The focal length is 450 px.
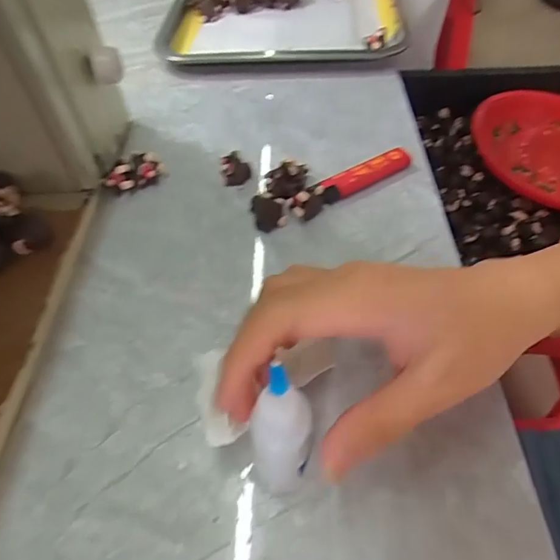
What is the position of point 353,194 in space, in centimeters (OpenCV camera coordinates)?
(5.4, -6.3, 32.4)

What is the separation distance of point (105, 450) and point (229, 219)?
16.5 centimetres

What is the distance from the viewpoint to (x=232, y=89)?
1.397 feet

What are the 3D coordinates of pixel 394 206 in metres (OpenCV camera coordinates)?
(0.082, -0.053, 0.316)

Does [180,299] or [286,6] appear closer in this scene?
[180,299]

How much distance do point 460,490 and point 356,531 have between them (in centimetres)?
5.0

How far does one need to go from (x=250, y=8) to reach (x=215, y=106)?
202 millimetres

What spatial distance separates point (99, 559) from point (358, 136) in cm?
32.6

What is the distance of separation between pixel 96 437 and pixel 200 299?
9.1cm

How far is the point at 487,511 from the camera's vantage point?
198 mm

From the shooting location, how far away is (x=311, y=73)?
1.446ft

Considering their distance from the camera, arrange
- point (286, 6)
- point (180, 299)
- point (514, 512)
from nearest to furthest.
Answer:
point (514, 512), point (180, 299), point (286, 6)

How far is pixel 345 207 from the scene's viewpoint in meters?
0.319

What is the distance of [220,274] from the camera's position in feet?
0.943

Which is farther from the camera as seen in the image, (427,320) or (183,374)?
(183,374)

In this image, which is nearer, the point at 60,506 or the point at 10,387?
the point at 60,506

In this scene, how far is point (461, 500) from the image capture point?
20.1 cm

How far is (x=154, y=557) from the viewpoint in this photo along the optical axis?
0.653 feet

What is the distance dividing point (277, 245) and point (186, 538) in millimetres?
172

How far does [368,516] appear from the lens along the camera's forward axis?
0.202 metres

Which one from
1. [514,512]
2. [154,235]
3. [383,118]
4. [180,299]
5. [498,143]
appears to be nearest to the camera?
[514,512]

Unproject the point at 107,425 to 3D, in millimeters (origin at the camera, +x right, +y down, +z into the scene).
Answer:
(-86, 72, 236)

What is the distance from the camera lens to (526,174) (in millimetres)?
596
